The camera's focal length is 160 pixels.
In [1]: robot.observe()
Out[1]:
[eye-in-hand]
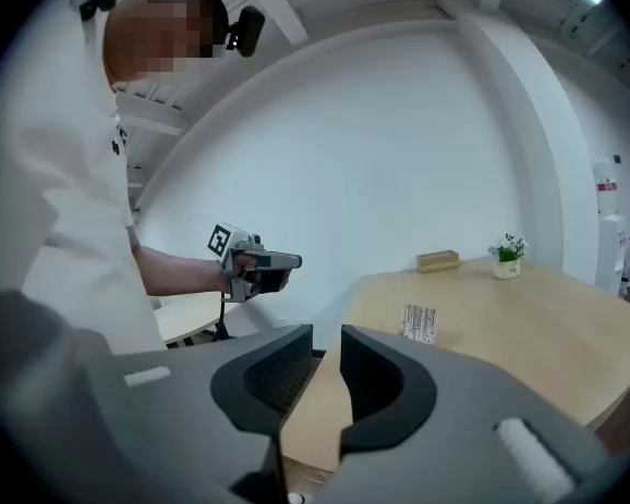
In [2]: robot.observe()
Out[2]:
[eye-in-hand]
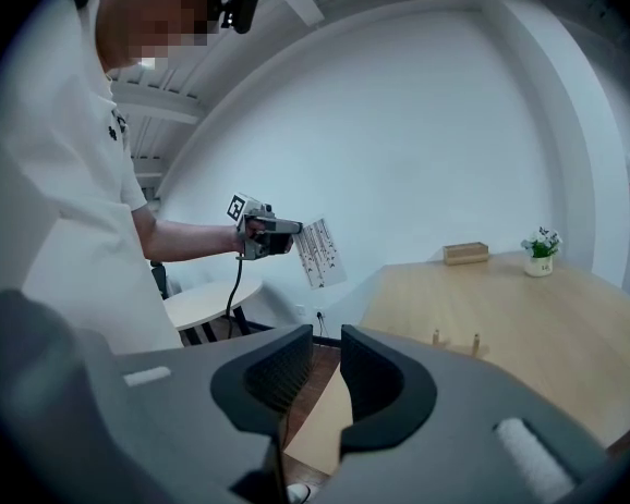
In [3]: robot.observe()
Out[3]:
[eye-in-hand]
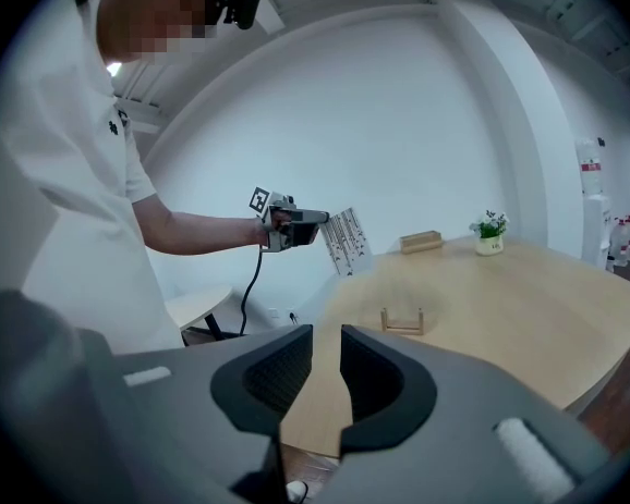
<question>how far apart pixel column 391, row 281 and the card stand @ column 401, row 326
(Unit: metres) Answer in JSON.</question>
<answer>{"value_m": 0.273}</answer>
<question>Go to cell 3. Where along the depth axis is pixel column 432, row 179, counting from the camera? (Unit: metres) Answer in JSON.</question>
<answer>{"value_m": 0.763}</answer>
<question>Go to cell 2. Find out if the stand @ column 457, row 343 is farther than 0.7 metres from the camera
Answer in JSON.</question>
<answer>{"value": false}</answer>
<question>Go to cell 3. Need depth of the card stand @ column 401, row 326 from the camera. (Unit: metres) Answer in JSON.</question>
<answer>{"value_m": 0.349}</answer>
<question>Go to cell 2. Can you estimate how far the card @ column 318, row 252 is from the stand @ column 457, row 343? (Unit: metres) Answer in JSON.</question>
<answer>{"value_m": 0.384}</answer>
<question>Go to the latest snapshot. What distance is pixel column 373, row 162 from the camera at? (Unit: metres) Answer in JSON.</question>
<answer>{"value_m": 0.844}</answer>
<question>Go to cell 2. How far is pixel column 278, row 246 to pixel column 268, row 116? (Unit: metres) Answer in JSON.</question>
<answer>{"value_m": 1.264}</answer>
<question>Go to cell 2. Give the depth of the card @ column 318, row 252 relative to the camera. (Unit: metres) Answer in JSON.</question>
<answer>{"value_m": 0.323}</answer>
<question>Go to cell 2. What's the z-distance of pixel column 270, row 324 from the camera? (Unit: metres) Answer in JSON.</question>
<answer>{"value_m": 1.631}</answer>
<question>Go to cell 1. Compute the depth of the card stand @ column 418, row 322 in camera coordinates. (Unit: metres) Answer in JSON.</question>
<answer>{"value_m": 0.311}</answer>
